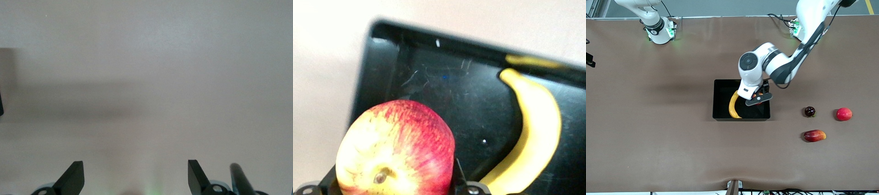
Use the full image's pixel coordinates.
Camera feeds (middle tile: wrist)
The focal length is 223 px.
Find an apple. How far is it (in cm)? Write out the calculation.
Position in the image: (395, 160)
Edges: (336, 158), (453, 167)
Size in the image = sqrt((453 - 336)**2 + (167 - 158)**2) = 117 px
True size ~ 6.9 cm
Depth = focal length * true size / size in the image = 223 * 6.9 / 117 = 13.2 cm
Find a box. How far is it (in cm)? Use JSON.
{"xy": [415, 73], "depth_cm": 31.1}
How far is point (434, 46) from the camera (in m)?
0.295
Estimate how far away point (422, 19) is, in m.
0.305
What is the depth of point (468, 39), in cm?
21.9
